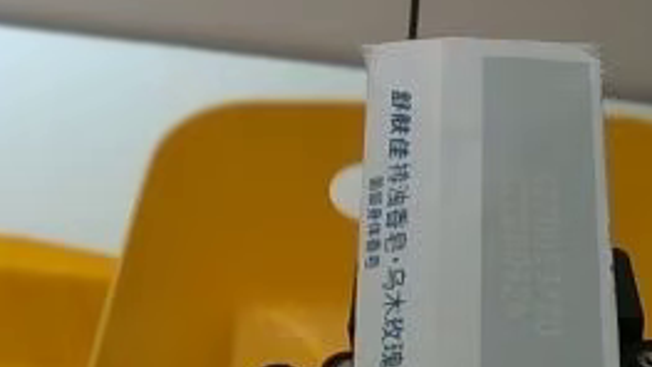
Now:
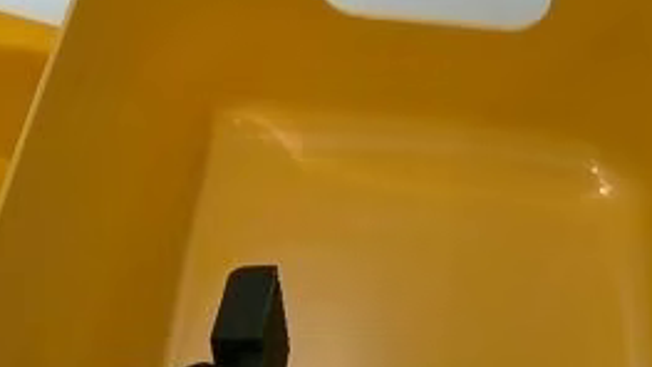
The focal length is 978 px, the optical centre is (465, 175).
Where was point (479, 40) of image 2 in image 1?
hidden
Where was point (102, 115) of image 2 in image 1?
[149, 334]
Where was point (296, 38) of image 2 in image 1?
[311, 244]
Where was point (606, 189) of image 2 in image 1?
hidden
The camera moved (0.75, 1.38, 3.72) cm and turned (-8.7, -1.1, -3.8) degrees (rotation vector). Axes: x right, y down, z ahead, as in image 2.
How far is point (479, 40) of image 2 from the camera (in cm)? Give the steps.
Same point in image 1: hidden, so can't triangulate
Estimated depth ≈ 35.5 cm
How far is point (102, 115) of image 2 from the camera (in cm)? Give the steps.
Same point in image 1: (149, 334)
Lens distortion: small
Without the rotation = (149, 334) rotated by (8.7, 1.1, 3.8) degrees = (168, 164)
Shift in x = 168 − 102 = 66 px
Pixels from centre = 168 − 465 = -297 px
Depth = (focal length × move right − pixels from centre × move ahead) / shift = (978 × 0.75 − (-297) × 3.72) / 66 = (733.5 − (-1104.84)) / 66 = 1838.34 / 66 = 27.9 cm
